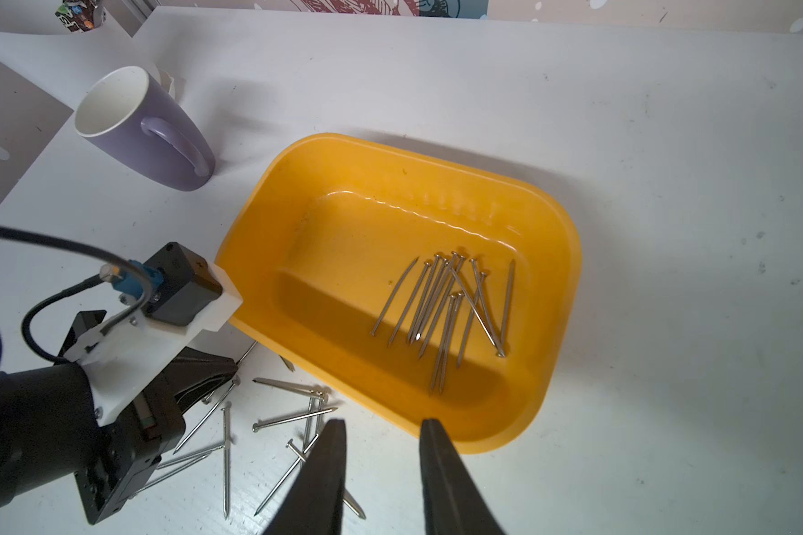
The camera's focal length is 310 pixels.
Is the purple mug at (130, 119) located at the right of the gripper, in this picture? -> No
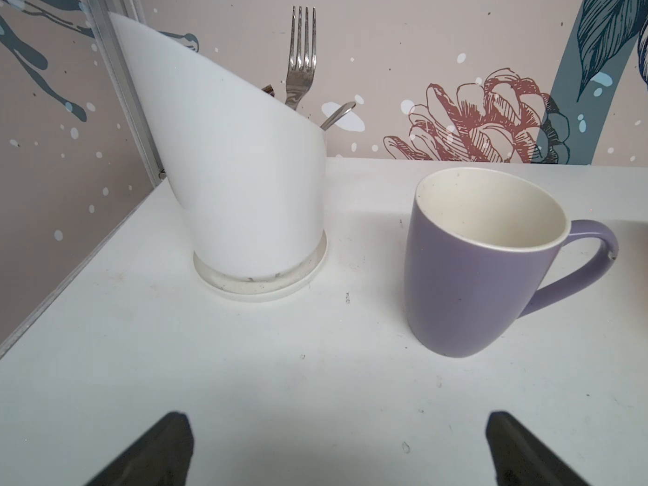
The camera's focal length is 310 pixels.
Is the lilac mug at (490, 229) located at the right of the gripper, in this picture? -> Yes
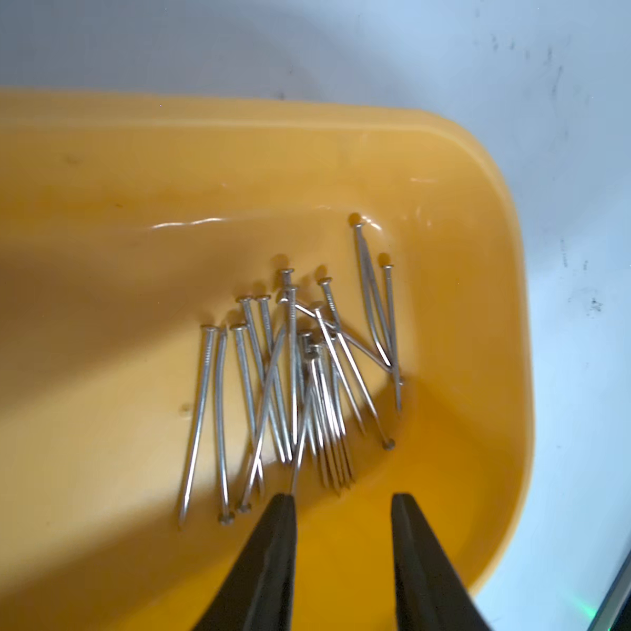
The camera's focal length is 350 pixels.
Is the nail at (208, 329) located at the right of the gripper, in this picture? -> No
